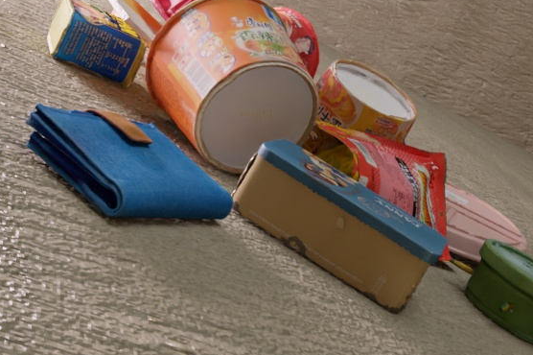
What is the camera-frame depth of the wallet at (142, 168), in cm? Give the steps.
Edges: (32, 151), (226, 190)
True span across the line of sight ≈ 14.0 cm
Span in the image = √((226 - 32)² + (190 - 151)²) = 198 px
Focal length ≈ 880 px
Depth = focal length × true span / span in the image = 880 × 14.0 / 198 = 62.2 cm
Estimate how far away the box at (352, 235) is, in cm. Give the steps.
Edges: (247, 166), (422, 276)
True span across the line of sight ≈ 17.0 cm
Span in the image = √((422 - 247)² + (276 - 166)²) = 207 px
Depth = focal length × true span / span in the image = 880 × 17.0 / 207 = 72.3 cm
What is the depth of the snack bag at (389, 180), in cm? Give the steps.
Edges: (305, 140), (446, 227)
True span across the line of sight ≈ 16.5 cm
Span in the image = √((446 - 305)² + (227 - 140)²) = 166 px
Depth = focal length × true span / span in the image = 880 × 16.5 / 166 = 87.5 cm
